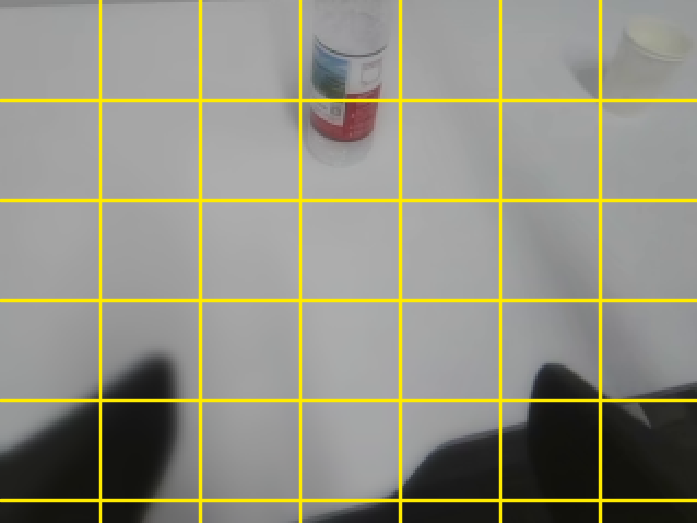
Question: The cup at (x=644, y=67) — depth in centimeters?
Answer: About 56.1 cm

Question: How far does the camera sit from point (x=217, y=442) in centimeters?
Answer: About 34.0 cm

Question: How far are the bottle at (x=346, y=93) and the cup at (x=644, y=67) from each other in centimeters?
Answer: About 33.2 cm

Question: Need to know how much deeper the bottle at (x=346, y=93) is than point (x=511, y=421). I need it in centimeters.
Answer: About 8.3 cm

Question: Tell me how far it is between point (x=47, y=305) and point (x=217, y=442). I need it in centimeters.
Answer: About 16.5 cm

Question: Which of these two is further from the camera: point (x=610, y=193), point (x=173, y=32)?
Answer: Point (x=173, y=32)

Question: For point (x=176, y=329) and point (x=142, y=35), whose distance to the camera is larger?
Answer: Point (x=142, y=35)

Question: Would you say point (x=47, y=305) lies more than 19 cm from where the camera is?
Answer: Yes

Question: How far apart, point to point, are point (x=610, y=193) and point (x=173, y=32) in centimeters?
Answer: About 50.5 cm

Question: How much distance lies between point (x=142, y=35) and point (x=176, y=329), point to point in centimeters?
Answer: About 38.9 cm

